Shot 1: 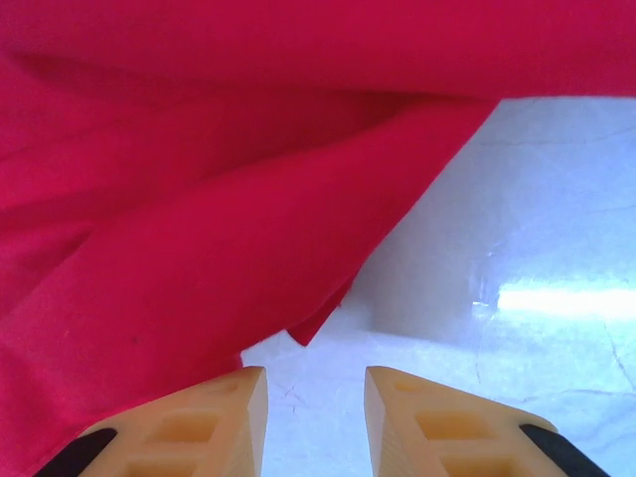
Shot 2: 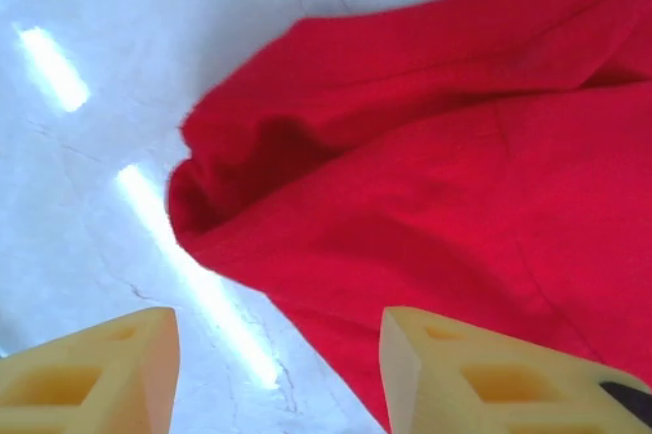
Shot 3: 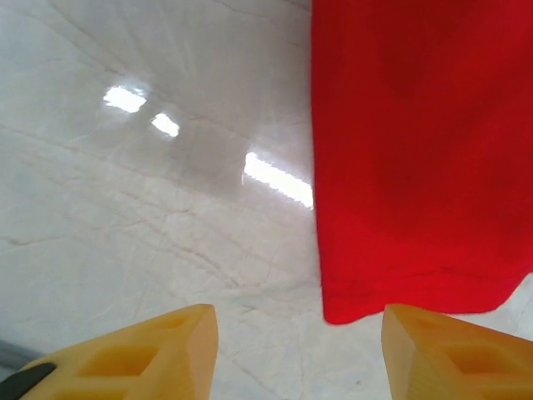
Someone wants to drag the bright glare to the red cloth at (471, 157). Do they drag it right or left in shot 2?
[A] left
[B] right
B
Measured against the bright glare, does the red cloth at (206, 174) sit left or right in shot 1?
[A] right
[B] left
B
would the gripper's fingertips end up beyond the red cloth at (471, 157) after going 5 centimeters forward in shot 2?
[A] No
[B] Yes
A
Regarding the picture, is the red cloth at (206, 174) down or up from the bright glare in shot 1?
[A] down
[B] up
B
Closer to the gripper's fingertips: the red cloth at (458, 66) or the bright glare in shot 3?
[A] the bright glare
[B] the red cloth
A
